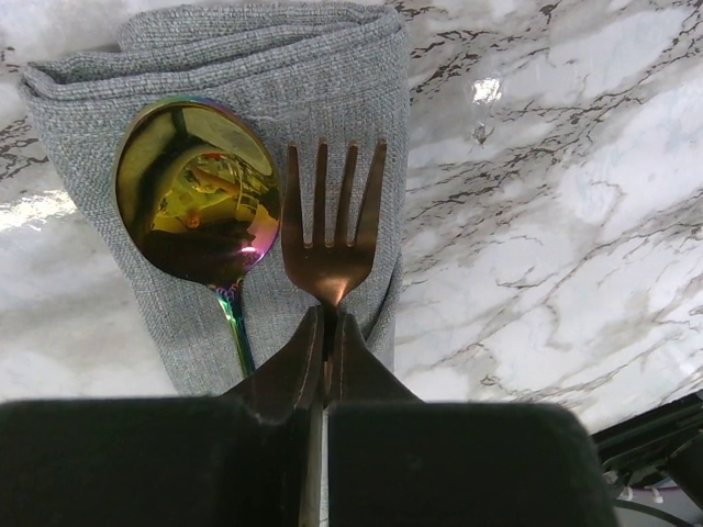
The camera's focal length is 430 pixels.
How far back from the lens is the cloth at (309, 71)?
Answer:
11.0 cm.
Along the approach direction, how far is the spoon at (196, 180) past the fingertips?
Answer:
0.6 cm.
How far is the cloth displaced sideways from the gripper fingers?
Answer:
Left 0.5 cm.
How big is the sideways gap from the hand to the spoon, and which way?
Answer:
Left 3.4 cm.
